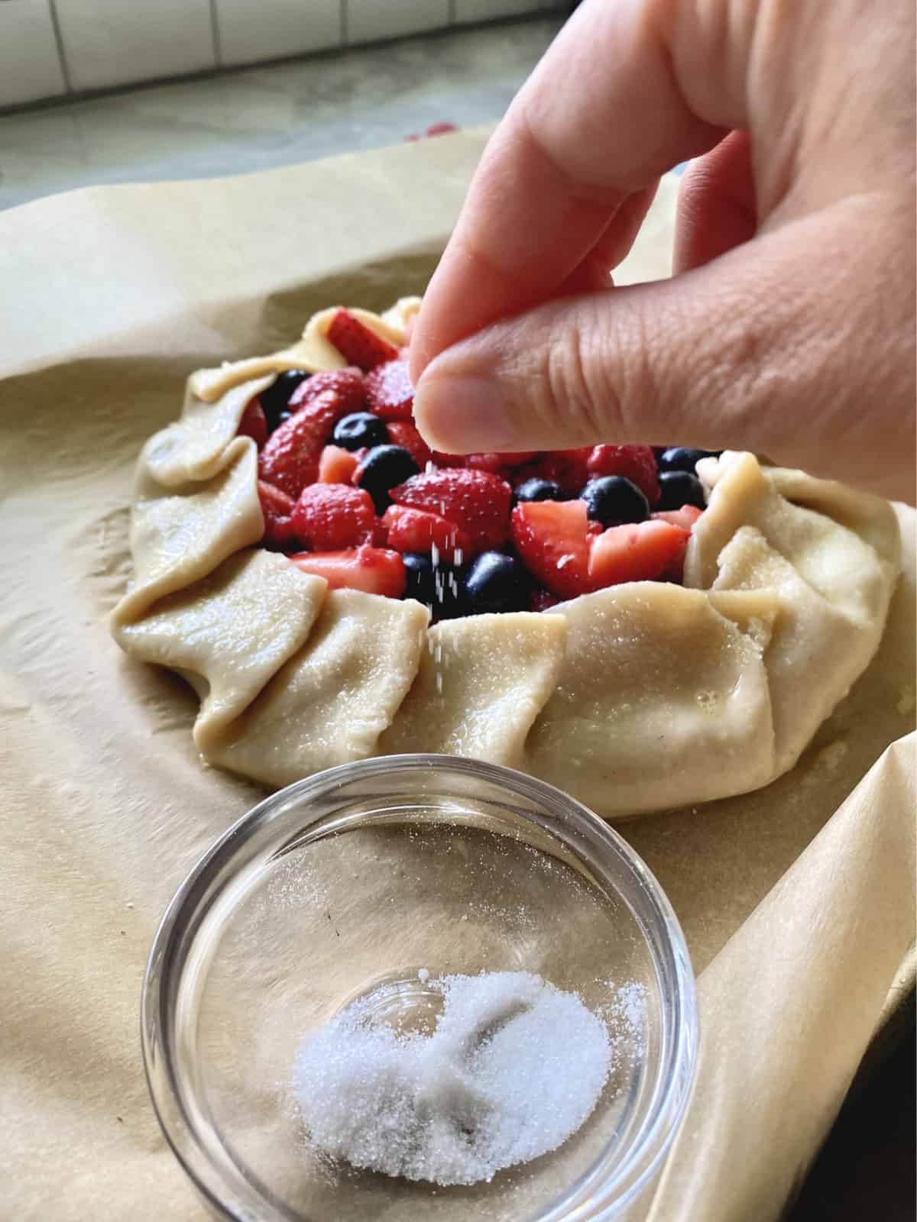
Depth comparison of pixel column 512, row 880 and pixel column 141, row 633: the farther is pixel column 141, row 633.
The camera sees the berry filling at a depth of 16.8 inches.
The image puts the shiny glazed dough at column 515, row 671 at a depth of 15.7 inches.
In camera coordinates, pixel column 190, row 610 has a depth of 16.7 inches.
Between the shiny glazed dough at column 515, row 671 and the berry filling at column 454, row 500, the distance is 2.0 inches.
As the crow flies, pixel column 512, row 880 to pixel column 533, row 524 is 4.0 inches.
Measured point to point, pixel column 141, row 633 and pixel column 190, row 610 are 0.5 inches apart.
